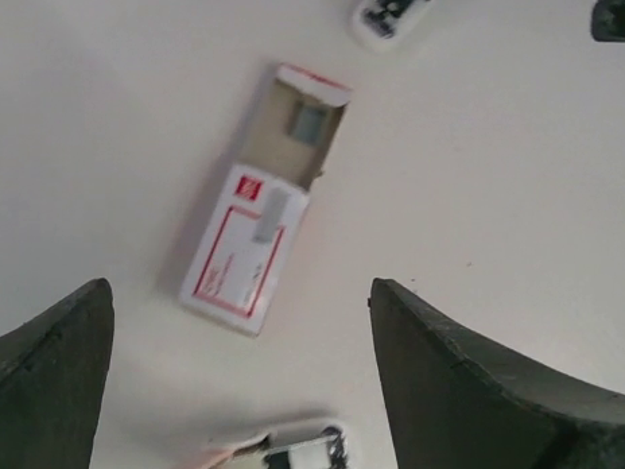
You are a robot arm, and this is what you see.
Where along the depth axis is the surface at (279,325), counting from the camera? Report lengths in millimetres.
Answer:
261 mm
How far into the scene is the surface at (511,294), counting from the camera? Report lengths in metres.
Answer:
0.286 m
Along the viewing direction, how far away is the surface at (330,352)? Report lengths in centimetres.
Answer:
26.4 cm
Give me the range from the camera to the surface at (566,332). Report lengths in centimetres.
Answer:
28.8 cm
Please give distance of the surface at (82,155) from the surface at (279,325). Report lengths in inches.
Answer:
4.7 in
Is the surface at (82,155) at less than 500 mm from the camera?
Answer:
yes
